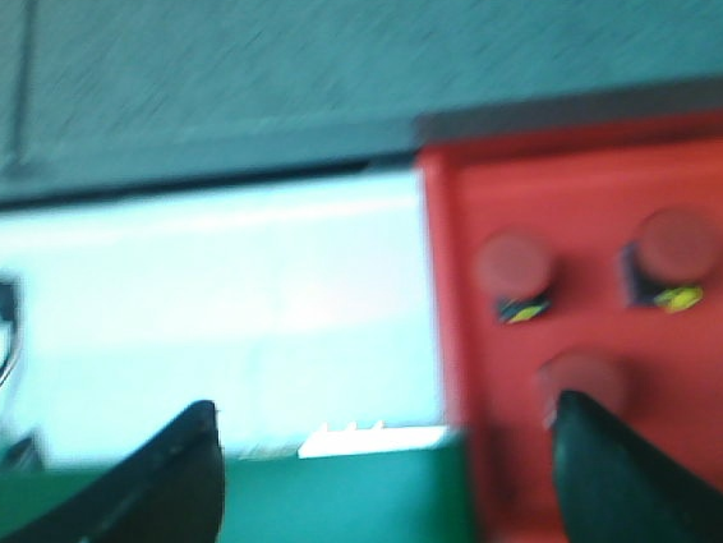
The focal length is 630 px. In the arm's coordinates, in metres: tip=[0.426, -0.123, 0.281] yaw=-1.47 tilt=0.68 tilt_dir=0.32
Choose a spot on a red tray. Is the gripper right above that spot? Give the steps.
Red tray: pixel (710, 369)
Where the gripper would land: (468, 457)
Error right in the image ≈ 0.128 m
Error up in the image ≈ 0.044 m
Image right, in the arm's axes = (cos(yaw), sin(yaw)) = (cos(-1.47), sin(-1.47)) = (0.101, -0.995)
Image up, in the arm's axes = (-sin(yaw), cos(yaw)) = (0.995, 0.101)
Move = error right · image right + error up · image up = 0.128 · (0.101, -0.995) + 0.044 · (0.995, 0.101) = (0.057, -0.123) m
Target = tip + move = (0.426, -0.123) + (0.057, -0.123) = (0.483, -0.246) m
Distance to move = √(0.057² + (-0.123)²) = 0.136 m
Lined up (within 0.02 m)? 0.136 ≥ 0.02, so no
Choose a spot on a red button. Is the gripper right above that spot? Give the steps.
Red button: pixel (678, 248)
Where the gripper would land: (468, 457)
Error right in the image ≈ 0.102 m
Error up in the image ≈ 0.090 m
Image right, in the arm's axes = (cos(yaw), sin(yaw)) = (cos(-1.47), sin(-1.47)) = (0.101, -0.995)
Image up, in the arm's axes = (-sin(yaw), cos(yaw)) = (0.995, 0.101)
Move = error right · image right + error up · image up = 0.102 · (0.101, -0.995) + 0.090 · (0.995, 0.101) = (0.100, -0.092) m
Target = tip + move = (0.426, -0.123) + (0.100, -0.092) = (0.526, -0.215) m
Distance to move = √(0.100² + (-0.092)²) = 0.136 m
Lined up (within 0.02 m)? 0.136 ≥ 0.02, so no
